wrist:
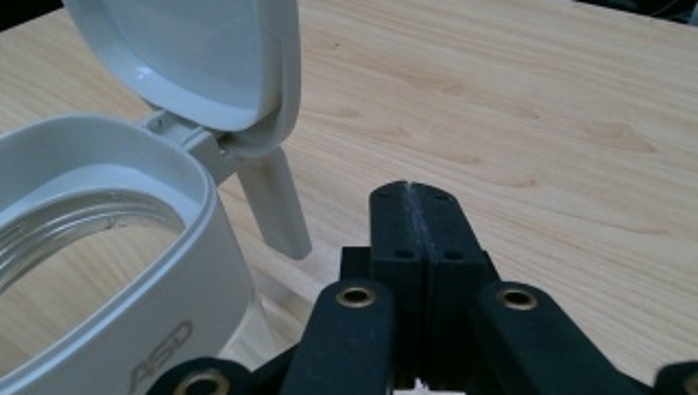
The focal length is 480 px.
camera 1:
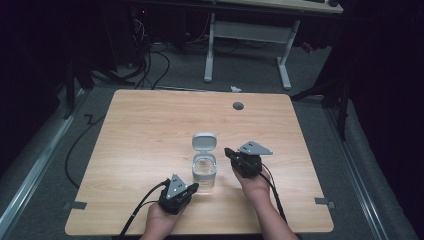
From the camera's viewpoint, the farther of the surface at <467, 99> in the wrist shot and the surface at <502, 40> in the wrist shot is the surface at <502, 40> in the wrist shot.
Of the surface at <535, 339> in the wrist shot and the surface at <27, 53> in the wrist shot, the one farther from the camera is the surface at <27, 53> in the wrist shot.
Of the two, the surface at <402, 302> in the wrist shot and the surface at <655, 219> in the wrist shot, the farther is the surface at <655, 219> in the wrist shot.
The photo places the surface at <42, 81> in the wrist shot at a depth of 36.7 cm.
